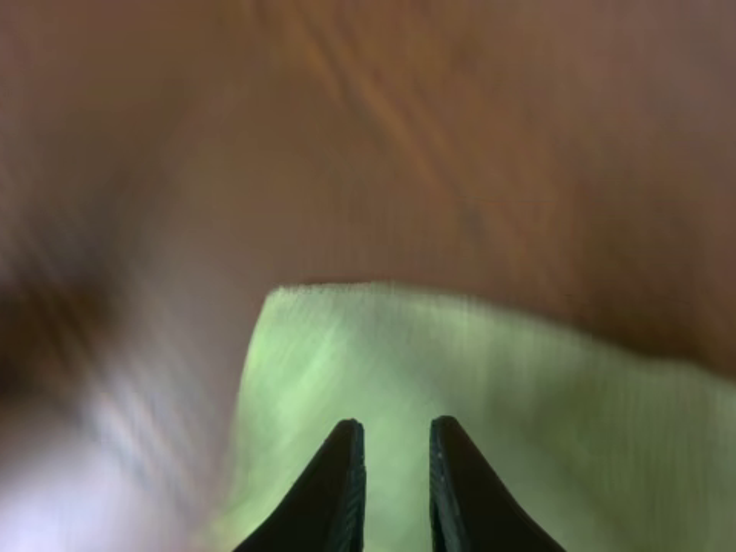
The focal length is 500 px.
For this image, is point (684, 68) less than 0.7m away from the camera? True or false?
true
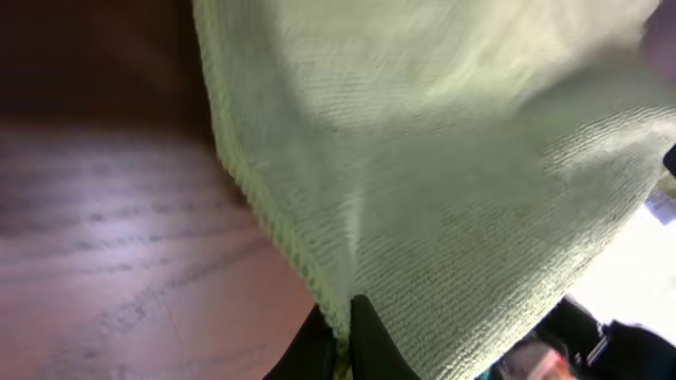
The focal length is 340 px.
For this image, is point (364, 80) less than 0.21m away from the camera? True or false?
true
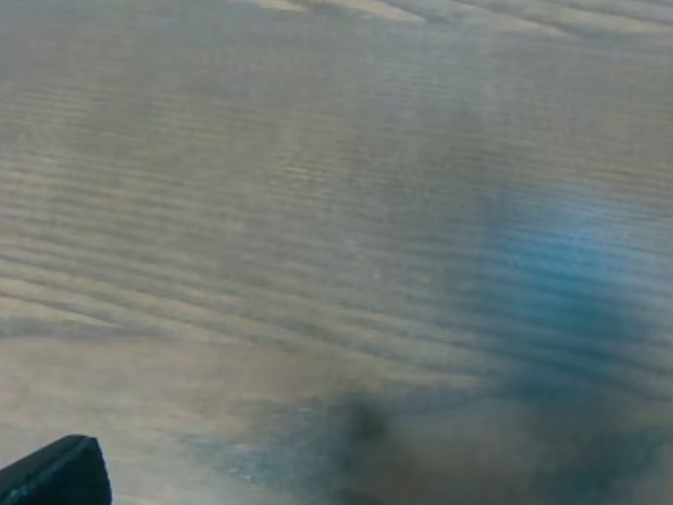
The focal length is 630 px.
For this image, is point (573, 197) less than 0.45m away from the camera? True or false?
true
